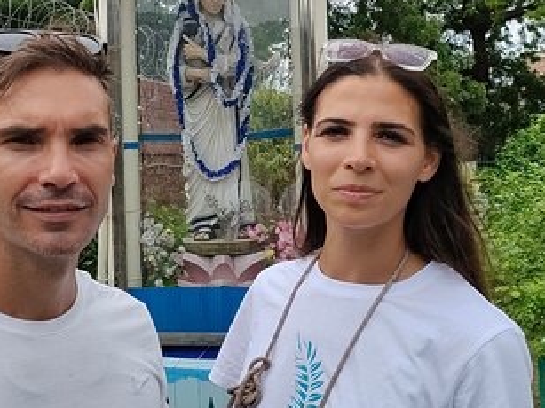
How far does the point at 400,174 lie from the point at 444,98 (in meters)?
0.24

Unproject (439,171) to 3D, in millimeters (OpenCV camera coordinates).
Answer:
(321, -66, 1648)

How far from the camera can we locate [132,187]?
432 cm

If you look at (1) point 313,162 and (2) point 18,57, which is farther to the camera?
(1) point 313,162

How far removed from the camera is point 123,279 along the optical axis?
13.9 feet

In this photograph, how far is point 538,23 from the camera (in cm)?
1560

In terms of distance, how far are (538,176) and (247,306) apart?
1908 mm

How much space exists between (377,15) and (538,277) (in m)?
10.5

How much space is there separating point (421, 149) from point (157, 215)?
3.06 metres

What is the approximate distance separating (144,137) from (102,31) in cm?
66

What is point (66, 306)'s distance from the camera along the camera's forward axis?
1.33 meters

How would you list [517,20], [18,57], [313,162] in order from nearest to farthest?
[18,57] < [313,162] < [517,20]

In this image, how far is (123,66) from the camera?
14.1 feet

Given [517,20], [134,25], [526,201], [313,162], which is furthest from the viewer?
[517,20]

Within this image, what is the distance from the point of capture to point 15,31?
131cm

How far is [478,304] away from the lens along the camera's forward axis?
1.46m

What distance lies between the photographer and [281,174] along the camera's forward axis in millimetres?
4453

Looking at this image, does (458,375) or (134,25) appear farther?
(134,25)

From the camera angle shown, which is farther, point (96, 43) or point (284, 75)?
point (284, 75)

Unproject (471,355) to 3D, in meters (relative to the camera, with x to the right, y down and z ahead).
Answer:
(0.31, 0.24, 1.37)

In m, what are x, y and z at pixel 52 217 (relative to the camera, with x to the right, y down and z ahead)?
(-0.34, 0.02, 1.21)

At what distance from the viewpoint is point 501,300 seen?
3.14 metres

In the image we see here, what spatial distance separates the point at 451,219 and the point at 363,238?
19 cm
